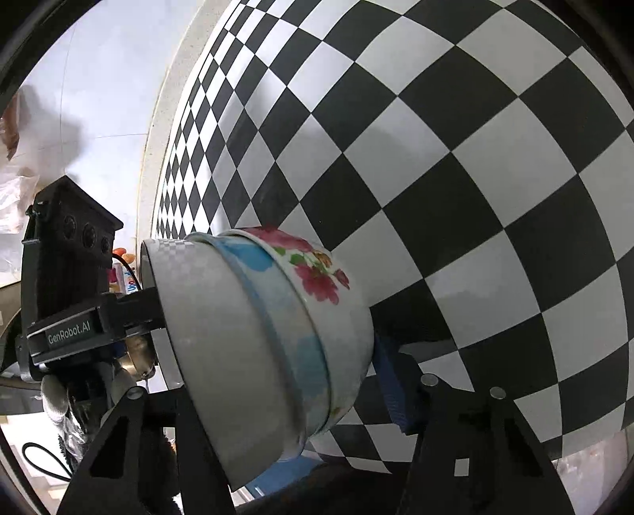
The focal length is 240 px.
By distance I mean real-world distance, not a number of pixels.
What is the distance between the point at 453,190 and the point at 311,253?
7.3cm

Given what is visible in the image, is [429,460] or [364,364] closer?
[429,460]

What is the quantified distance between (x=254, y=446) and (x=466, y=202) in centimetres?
12.8

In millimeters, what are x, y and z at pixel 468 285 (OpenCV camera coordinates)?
(72, 8, 100)

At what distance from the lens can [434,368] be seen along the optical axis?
117mm

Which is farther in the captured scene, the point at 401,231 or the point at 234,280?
the point at 401,231

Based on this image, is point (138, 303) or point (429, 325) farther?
point (429, 325)

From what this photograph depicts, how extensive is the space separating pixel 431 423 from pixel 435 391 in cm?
1.7

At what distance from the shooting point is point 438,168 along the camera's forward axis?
9.9 centimetres

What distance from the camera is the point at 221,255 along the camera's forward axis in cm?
8.0

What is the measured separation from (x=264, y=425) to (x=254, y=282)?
0.05 m

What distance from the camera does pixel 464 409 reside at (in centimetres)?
6.2

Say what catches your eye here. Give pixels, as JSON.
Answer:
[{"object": "cable", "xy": [38, 464]}]

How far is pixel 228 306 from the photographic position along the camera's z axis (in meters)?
0.07

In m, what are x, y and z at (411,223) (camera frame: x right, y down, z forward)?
(0.048, -0.023, 0.116)

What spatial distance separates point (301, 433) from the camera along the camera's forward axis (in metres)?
0.07

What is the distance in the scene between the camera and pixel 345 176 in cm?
13.8

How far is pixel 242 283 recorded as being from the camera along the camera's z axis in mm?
74
